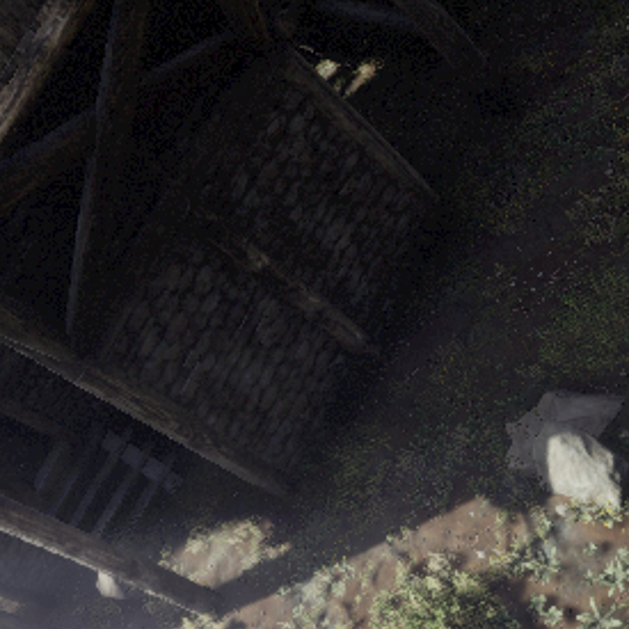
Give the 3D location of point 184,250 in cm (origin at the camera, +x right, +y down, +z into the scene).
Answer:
(-180, -83, 988)

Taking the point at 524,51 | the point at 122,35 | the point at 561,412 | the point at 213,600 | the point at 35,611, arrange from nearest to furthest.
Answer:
1. the point at 122,35
2. the point at 561,412
3. the point at 213,600
4. the point at 524,51
5. the point at 35,611

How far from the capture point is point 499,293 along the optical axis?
35.4ft

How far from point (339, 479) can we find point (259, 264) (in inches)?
135

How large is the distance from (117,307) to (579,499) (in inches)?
237

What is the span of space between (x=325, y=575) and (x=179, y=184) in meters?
5.85

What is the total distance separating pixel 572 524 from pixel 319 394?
14.8 ft

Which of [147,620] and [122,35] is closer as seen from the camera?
[122,35]

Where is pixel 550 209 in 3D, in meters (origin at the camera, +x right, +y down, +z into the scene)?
(3.33, -1.45, 11.19)

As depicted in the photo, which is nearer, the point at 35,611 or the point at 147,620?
the point at 147,620

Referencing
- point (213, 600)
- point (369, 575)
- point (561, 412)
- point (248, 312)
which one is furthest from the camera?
point (213, 600)

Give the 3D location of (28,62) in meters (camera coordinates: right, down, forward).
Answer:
(-2.49, -2.14, 6.34)

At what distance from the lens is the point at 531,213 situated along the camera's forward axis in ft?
37.3

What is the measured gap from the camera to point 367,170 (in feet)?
37.3

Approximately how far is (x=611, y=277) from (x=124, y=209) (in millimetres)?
6064

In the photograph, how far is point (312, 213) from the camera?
35.9ft

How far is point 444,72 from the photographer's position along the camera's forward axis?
15064mm

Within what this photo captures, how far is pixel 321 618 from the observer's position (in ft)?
32.7

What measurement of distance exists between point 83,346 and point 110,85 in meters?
3.15

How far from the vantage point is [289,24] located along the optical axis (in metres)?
10.2

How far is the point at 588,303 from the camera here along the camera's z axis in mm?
9682

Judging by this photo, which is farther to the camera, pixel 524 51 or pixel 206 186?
pixel 524 51

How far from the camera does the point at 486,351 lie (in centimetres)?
1046
